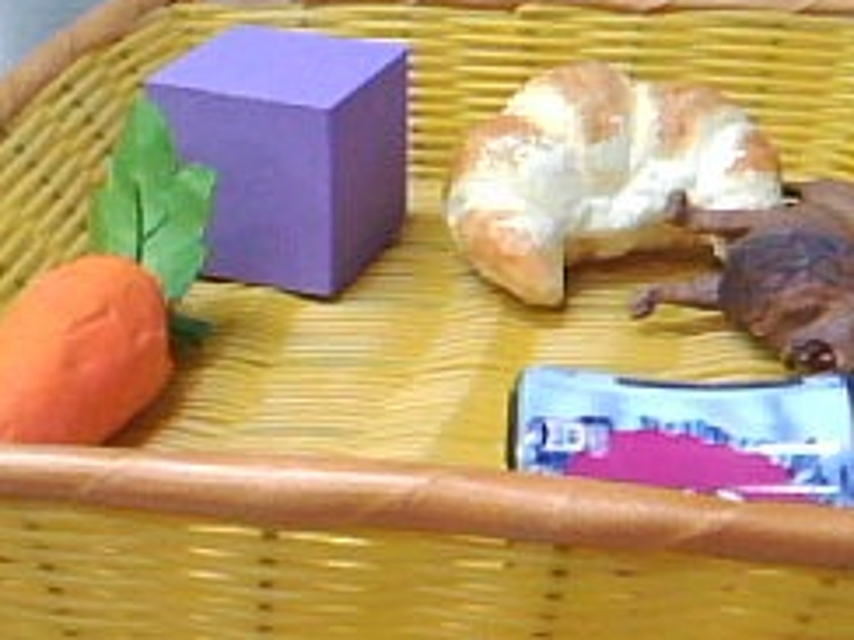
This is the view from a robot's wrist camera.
Find the depth of the yellow basket. Roughly is fine. 27 centimeters.
Find the depth of the toy carrot. Roughly is fine. 40 centimeters.
Find the depth of the croissant. Roughly is fine. 50 centimeters.
Find the depth of the small packet. Roughly is fine. 31 centimeters.
Find the depth of the purple cube. Roughly is fine. 49 centimeters.
What's the as-the-crow-flies distance from the small packet at [729, 435] to the toy carrot at [68, 333]? Roughly is fine. 17 centimeters.
How wide does the hand have to open to take the croissant? Roughly is fine. 6 centimeters.
